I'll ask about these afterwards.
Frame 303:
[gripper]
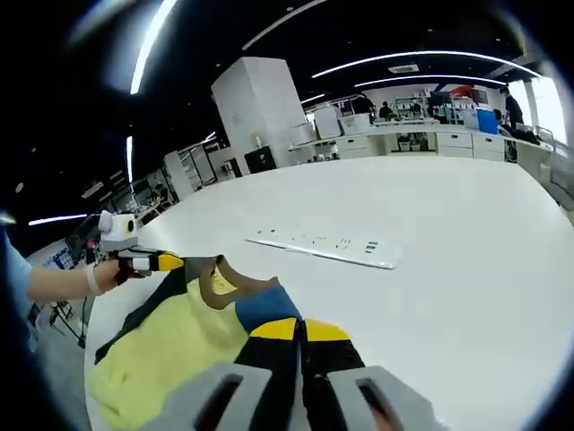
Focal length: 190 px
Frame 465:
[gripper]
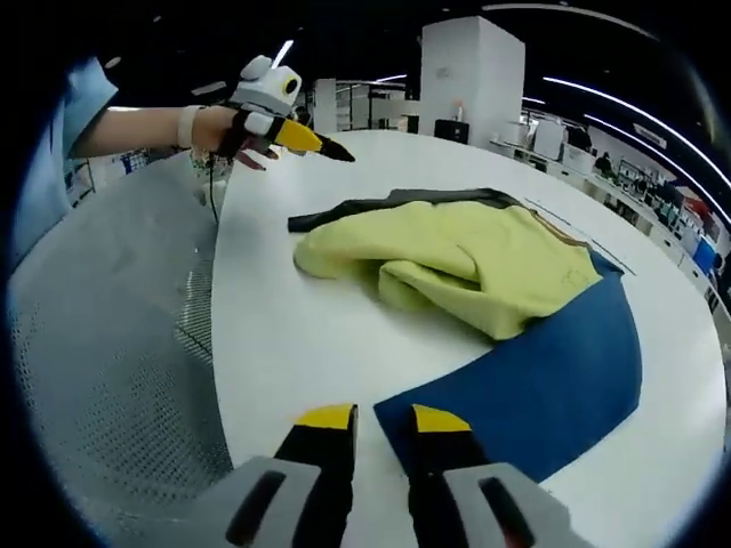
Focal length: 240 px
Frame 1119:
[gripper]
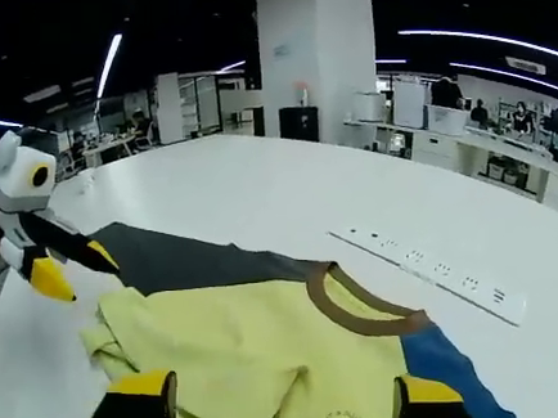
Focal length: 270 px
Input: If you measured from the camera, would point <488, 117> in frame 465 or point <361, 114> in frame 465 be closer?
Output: It looks like point <488, 117> in frame 465 is nearer.
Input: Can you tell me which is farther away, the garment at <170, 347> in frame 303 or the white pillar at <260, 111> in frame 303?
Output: Probably the white pillar.
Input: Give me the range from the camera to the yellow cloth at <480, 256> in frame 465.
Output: Somewhere near 19 centimetres.
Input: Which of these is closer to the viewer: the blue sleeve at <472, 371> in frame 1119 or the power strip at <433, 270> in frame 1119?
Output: It looks like the blue sleeve is nearer.
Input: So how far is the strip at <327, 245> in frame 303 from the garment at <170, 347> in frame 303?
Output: I get 27 centimetres.
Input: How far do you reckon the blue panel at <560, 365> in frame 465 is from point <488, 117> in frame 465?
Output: Just about 299 centimetres.
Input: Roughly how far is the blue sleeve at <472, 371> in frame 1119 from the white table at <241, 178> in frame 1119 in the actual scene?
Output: They're about 64 centimetres apart.
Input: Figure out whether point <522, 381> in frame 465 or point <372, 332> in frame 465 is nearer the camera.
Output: Point <522, 381> in frame 465 sits closer.
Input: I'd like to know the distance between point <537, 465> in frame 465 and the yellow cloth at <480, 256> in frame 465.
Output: roughly 17 centimetres
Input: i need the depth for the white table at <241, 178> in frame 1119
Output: 70 centimetres, roughly.
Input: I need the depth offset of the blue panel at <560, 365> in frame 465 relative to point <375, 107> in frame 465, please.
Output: My estimate is -457 centimetres.
